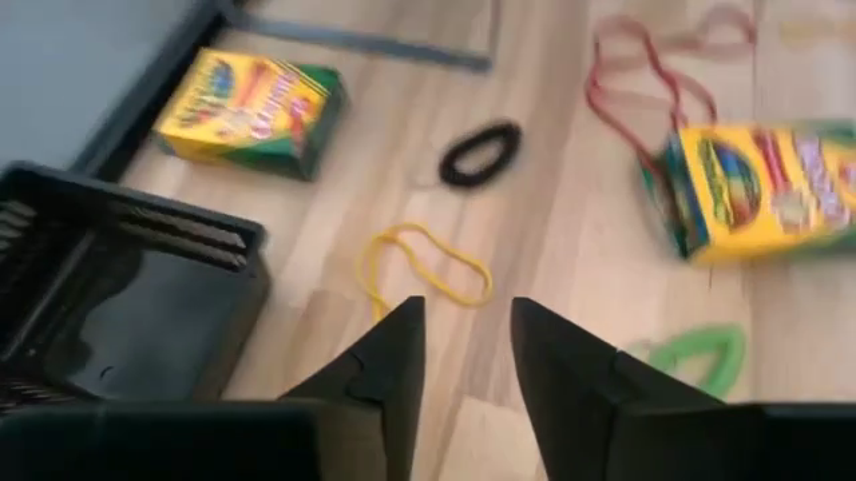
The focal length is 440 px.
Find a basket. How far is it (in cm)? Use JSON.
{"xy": [135, 279], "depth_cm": 25.5}
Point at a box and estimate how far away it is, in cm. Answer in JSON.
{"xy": [254, 108], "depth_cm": 26.8}
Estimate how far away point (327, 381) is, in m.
0.065
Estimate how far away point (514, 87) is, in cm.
29.8
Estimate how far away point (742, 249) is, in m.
0.217
